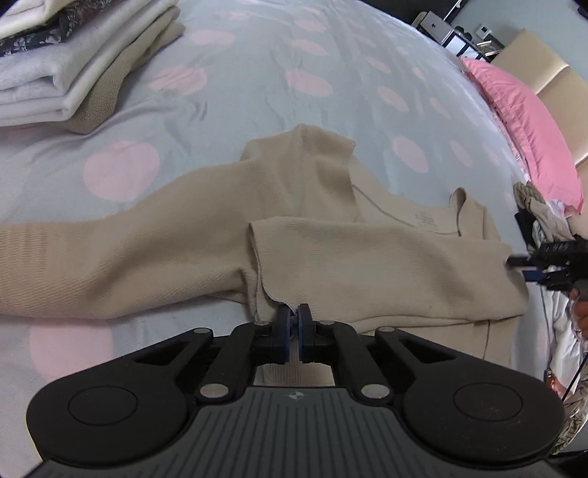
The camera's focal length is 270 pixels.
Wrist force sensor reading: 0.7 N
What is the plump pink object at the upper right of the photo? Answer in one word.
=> Pillow
distance from the polka-dot bedspread at 257,74 to the beige sweater at 367,257 in millimeters?
=> About 275 mm.
Which object, the polka-dot bedspread at 257,74 or the beige sweater at 367,257, has more distance to the camera?
=> The polka-dot bedspread.
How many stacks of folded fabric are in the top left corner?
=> One stack
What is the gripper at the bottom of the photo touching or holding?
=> Beige garment fabric
Depth reading at pixel 250,305 in millimeters?
=> About 179 mm.
Work out how far pixel 315,66 is from the camera's viewpoint. Give it in millimeters.
=> About 371 mm.
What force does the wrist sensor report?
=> 0.7 N
